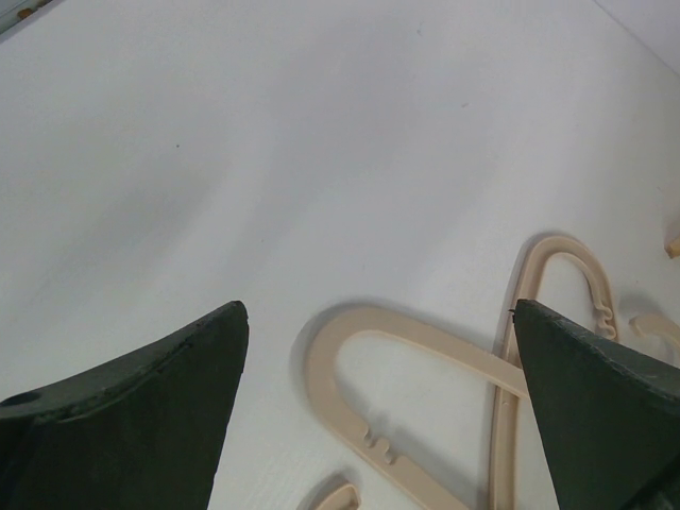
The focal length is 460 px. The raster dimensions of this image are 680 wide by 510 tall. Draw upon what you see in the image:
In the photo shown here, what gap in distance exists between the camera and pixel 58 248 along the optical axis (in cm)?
24.4

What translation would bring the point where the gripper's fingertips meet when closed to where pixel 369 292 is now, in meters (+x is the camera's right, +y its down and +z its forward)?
(0.005, 0.005, 0.138)

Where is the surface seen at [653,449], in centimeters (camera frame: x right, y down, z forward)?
(5.1, 3.2, 6.8)

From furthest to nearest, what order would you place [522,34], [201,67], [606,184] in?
1. [522,34]
2. [606,184]
3. [201,67]

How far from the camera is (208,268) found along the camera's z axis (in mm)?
263

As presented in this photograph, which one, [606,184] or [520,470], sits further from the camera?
[606,184]

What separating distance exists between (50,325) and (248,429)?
4.24 inches

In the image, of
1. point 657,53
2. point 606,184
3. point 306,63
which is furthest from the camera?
point 657,53

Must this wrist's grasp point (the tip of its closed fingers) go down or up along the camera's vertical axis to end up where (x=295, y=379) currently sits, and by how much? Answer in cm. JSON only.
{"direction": "down", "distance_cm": 5.1}

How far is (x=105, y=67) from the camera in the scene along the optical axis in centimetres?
28.4

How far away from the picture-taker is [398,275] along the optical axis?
297 millimetres

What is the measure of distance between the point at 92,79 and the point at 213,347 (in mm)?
229

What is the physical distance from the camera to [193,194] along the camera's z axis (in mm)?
274

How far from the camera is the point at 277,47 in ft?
1.07

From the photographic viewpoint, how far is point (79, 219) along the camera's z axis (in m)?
0.25

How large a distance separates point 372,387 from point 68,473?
0.21 metres

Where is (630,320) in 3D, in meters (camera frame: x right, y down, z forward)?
(0.235, 0.053, 0.346)

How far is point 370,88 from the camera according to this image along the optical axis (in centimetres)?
33.9

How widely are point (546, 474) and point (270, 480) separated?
0.18m

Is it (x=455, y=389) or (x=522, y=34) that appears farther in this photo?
(x=522, y=34)

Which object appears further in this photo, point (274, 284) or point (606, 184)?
point (606, 184)

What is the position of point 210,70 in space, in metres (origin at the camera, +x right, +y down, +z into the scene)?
(-0.083, -0.119, 0.304)

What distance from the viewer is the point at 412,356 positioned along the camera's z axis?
0.923ft

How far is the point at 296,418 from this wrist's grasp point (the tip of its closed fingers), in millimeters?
129

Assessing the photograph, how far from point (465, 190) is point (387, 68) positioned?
113 mm

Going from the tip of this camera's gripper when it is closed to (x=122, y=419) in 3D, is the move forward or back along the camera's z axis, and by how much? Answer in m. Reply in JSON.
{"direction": "back", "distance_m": 0.065}

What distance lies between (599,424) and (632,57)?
0.53 metres
